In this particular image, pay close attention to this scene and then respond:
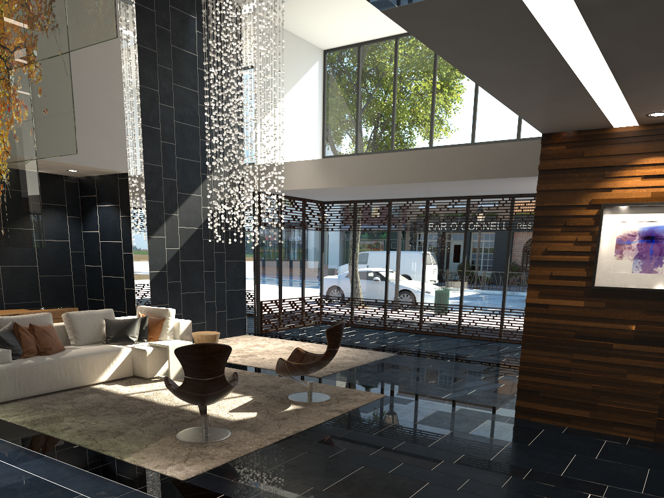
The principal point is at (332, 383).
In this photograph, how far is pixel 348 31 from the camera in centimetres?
1107

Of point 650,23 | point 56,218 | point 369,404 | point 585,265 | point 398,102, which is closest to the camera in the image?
point 650,23

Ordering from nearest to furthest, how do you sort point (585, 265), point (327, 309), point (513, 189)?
point (585, 265), point (513, 189), point (327, 309)

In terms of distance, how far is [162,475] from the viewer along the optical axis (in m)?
4.22

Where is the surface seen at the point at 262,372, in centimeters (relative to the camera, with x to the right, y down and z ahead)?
(-97, -15, 789)

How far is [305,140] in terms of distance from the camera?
12048mm

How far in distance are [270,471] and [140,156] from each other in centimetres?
657

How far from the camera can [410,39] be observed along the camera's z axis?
11.1 meters

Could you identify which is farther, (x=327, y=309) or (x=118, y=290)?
(x=327, y=309)

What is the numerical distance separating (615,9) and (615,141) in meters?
2.67

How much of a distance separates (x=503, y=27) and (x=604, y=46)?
663mm

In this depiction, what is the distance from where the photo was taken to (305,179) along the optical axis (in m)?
10.3

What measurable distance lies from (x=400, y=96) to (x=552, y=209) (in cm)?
738

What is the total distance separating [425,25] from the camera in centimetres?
284

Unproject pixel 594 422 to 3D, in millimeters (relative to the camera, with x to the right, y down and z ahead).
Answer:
(2576, 383, 5478)

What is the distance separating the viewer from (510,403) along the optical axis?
652 centimetres

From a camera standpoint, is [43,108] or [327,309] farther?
[327,309]

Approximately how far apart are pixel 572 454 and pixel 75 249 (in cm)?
835

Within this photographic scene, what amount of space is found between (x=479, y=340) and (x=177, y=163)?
21.5 feet

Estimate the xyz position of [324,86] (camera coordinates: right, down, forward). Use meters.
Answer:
(-0.16, -6.51, 12.27)

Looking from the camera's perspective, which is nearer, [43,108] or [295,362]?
[43,108]

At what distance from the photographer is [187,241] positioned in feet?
31.9

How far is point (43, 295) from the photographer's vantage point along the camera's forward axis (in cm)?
906
